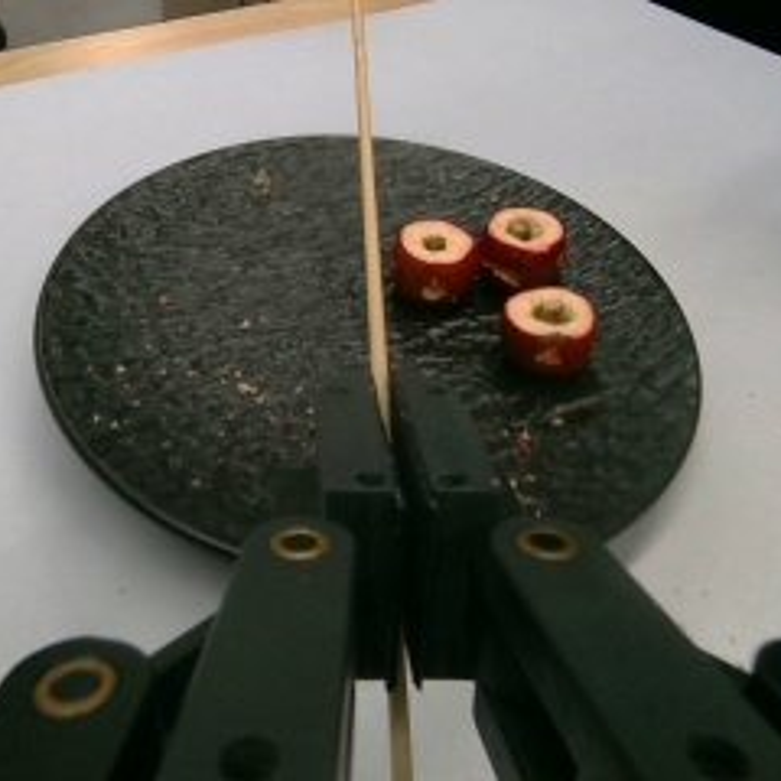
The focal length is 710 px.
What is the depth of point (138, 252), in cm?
24.9
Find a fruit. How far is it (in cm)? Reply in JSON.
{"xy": [551, 317], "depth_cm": 22.7}
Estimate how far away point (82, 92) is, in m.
0.365
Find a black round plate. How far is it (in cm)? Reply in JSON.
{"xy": [200, 317], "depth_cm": 23.6}
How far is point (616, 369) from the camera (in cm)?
22.2
